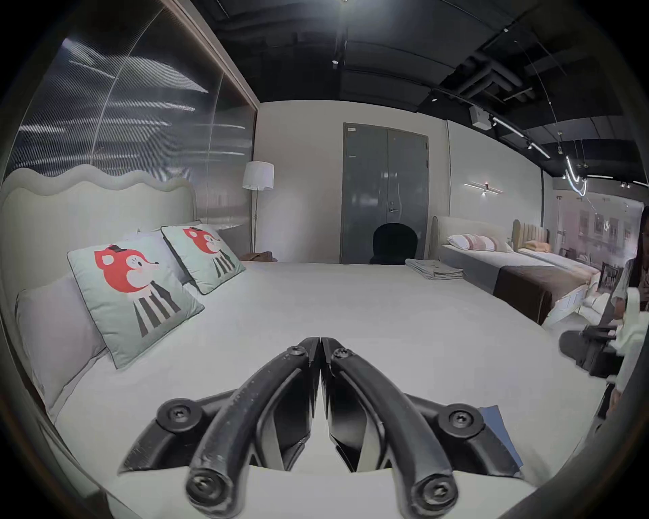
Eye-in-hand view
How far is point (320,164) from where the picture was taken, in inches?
Point (320,164) sits about 104.1 in away.

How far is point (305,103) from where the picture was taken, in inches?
Point (305,103) sits about 94.3 in away.

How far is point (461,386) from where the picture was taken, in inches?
Point (461,386) sits about 12.1 in away.

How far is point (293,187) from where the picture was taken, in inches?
Point (293,187) sits about 106.6 in away.

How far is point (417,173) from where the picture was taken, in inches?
Point (417,173) sits about 105.4 in away.

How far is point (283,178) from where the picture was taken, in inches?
Point (283,178) sits about 105.3 in away.

